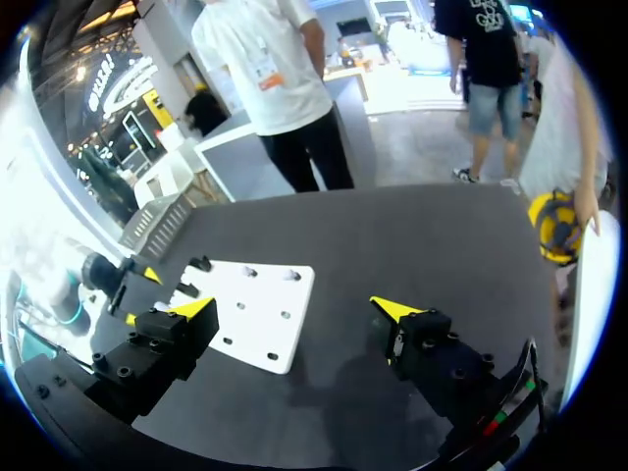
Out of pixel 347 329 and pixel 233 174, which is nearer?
pixel 347 329

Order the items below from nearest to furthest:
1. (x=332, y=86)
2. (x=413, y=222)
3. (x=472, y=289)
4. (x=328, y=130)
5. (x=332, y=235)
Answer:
(x=472, y=289) < (x=413, y=222) < (x=332, y=235) < (x=328, y=130) < (x=332, y=86)

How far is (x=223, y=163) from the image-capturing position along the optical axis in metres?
1.649

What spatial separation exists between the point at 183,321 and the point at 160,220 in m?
0.554

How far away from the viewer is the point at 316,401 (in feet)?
0.588

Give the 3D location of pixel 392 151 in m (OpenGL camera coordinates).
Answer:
(0.797, 0.686, -1.630)

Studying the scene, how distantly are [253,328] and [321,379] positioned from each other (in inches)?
4.80

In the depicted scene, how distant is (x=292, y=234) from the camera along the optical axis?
1.229ft

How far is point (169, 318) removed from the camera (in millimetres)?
64

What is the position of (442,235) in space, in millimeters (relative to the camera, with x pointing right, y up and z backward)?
(204, -9, -253)

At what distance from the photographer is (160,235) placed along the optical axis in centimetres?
49.5

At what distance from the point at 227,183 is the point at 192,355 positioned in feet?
6.004

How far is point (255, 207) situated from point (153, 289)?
0.349 meters

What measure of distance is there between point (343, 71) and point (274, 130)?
239.3 cm

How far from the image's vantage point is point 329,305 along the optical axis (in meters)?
0.261

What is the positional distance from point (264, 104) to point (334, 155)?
0.375m

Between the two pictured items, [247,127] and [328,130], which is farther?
[247,127]

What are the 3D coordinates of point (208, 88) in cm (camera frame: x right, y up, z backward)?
(-147.6, 222.1, -249.3)

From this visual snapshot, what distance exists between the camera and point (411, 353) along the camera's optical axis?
6.3cm

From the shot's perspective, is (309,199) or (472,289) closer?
(472,289)

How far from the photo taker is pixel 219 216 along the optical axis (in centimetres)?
51.5

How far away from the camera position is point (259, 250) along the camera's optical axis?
0.378 metres

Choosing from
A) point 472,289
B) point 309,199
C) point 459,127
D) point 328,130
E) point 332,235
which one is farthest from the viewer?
point 459,127
